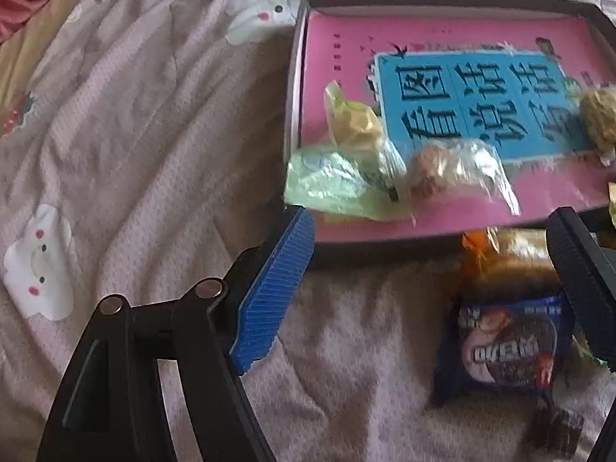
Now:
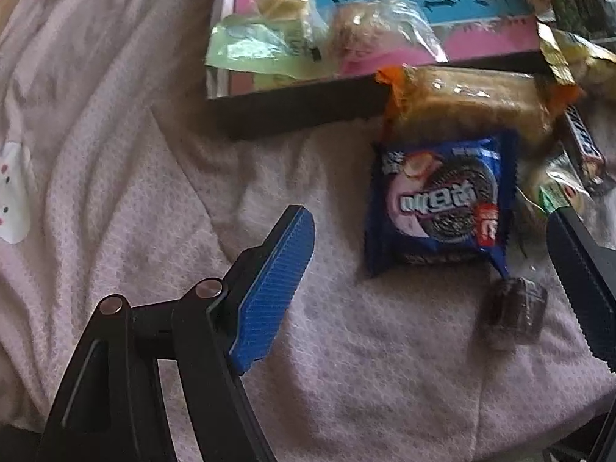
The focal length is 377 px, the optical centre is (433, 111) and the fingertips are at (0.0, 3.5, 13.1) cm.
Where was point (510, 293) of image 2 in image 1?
[555, 422]
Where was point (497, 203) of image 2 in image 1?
[555, 353]
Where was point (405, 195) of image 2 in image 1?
[478, 347]
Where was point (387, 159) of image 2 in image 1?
[465, 314]
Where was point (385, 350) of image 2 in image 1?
out of view
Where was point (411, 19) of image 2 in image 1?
[491, 171]
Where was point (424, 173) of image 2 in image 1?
[497, 328]
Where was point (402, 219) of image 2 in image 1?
[474, 367]
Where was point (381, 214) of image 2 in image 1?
[454, 360]
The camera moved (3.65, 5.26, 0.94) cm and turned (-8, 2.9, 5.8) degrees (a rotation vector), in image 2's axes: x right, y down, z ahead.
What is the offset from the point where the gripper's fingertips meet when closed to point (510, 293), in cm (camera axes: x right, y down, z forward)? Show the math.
Same point in image 1: (555, 422)
Lens distortion: too large to triangulate
Depth ~ 15.5 cm
Right of the camera ~ 3.5 cm
Down from the camera ~ 8.3 cm
From the fingertips = (right, down, depth) - fingertips = (3.5, 8.3, 15.5) - (0.0, 3.5, 13.1) = (3.5, 4.8, 2.4) cm
Between the fingers? no
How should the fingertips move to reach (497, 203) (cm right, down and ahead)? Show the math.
Same point in image 1: (555, 353)
Lens distortion: too large to triangulate
Depth ~ 17.1 cm
Right of the camera ~ 3.0 cm
Down from the camera ~ 4.3 cm
From the fingertips = (right, down, depth) - fingertips = (3.0, 4.3, 17.1) - (0.0, 3.5, 13.1) = (3.0, 0.8, 4.0) cm
Between the fingers? no
